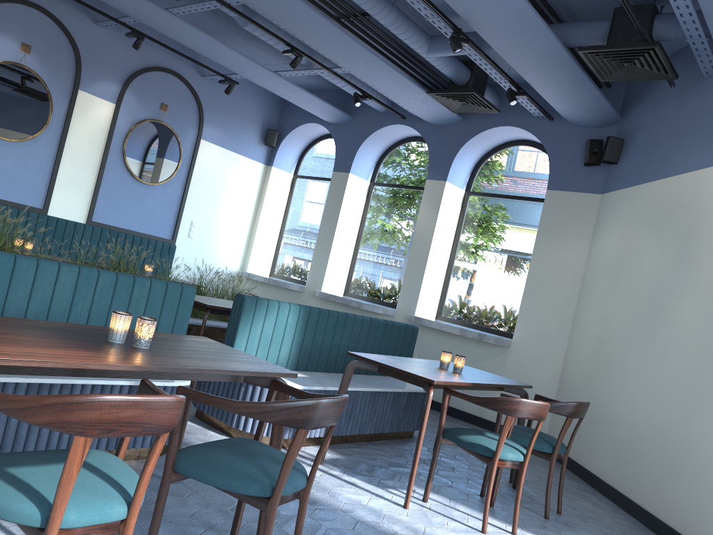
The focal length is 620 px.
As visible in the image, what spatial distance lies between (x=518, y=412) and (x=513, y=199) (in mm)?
4442

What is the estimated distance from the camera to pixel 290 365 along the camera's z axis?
15.2 ft

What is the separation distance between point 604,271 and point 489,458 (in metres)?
3.04

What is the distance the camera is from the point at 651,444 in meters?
4.58

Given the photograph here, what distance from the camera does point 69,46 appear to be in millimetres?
7158

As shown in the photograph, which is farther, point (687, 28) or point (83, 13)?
point (83, 13)

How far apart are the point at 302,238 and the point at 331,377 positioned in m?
5.03

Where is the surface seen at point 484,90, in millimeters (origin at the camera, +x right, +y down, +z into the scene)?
(1429, -1963, 6868)

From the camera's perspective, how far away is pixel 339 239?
8.64 meters

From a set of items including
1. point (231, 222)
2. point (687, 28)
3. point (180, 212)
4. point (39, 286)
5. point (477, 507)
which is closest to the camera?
point (39, 286)

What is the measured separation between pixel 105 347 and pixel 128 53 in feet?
21.2

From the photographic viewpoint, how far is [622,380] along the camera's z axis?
16.9 ft

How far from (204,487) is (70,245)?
5.25 meters

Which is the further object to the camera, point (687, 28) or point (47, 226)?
point (47, 226)

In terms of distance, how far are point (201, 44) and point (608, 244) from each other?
4.82 meters

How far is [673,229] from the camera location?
4.94 metres

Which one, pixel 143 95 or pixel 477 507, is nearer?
pixel 477 507

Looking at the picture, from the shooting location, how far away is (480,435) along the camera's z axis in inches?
147

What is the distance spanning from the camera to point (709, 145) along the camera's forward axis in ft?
15.6

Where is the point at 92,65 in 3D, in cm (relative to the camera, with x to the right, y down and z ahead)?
(-316, -242, 739)

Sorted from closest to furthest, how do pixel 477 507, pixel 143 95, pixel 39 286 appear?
pixel 39 286, pixel 477 507, pixel 143 95

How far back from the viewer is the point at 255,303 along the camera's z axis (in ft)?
14.1

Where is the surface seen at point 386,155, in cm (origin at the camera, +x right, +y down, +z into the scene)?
(42, -160, 883)
